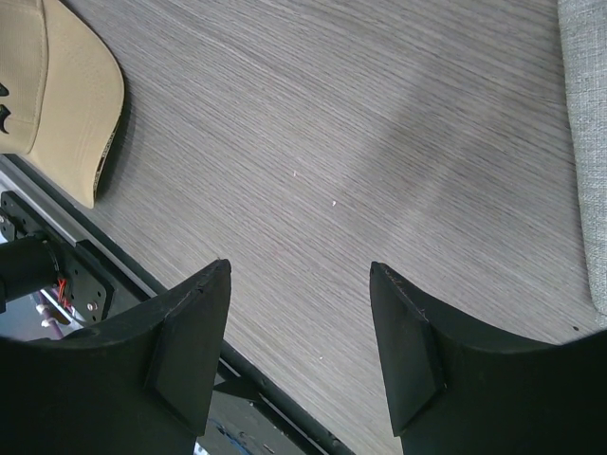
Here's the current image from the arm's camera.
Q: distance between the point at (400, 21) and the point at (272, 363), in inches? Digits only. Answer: 10.6
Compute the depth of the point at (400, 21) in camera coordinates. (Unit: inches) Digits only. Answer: 7.9
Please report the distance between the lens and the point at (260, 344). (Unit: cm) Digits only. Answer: 31.9
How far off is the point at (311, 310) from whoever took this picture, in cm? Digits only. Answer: 28.2
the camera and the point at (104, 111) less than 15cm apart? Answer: no
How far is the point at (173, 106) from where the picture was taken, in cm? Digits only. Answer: 29.3
